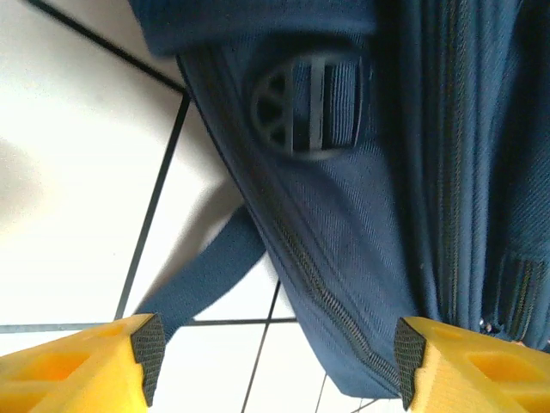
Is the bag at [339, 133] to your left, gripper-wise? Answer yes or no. no
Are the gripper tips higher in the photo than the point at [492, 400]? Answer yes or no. yes
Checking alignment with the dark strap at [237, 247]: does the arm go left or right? left
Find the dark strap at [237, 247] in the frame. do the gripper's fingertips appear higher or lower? lower
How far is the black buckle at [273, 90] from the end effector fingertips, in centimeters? about 6.8 centimeters
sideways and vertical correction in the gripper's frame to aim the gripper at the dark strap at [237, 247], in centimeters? 2.0 centimeters to the left, 2.1 centimeters down
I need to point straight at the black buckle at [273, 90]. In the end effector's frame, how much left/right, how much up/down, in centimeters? 0.2 centimeters to the left, 5.9 centimeters up
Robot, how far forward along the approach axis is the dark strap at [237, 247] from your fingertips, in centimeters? about 7.6 centimeters
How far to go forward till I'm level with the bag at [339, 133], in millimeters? about 34 millimeters
